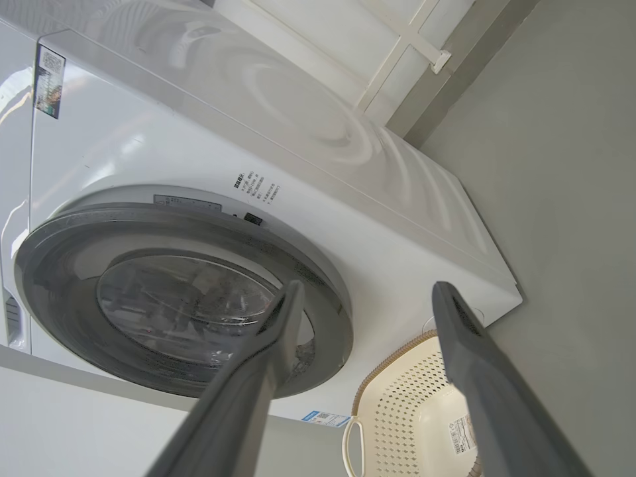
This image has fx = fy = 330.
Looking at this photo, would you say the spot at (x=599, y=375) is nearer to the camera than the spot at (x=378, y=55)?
Yes.

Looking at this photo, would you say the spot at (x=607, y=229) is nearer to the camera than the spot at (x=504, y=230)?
Yes.

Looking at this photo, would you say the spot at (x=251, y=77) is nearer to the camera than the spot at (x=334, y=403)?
Yes.

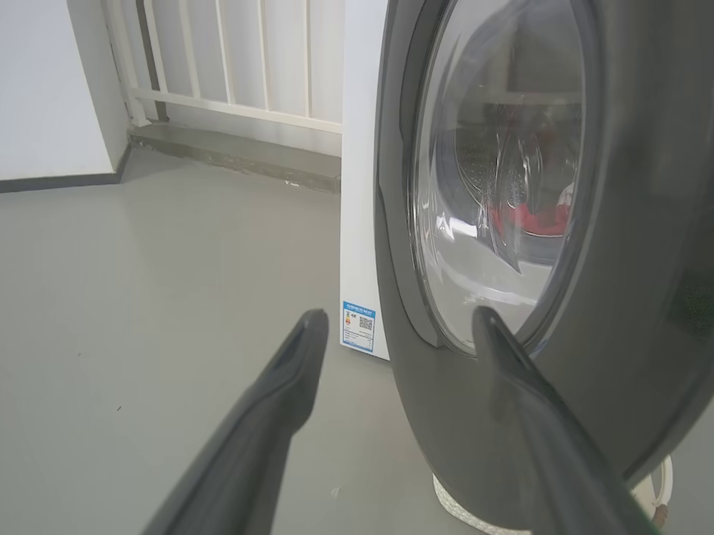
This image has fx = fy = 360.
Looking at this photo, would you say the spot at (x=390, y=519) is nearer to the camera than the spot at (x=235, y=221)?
Yes.

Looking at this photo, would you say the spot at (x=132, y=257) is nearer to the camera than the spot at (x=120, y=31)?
Yes.

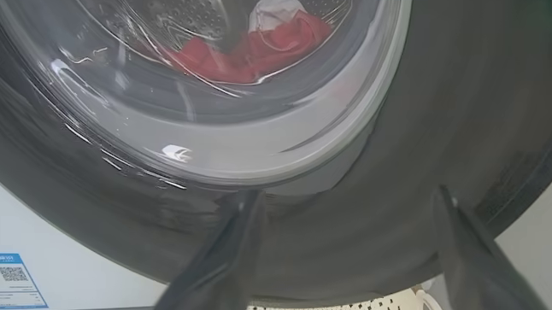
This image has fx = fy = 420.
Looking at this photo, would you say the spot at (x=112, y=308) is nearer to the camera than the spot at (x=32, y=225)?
No.

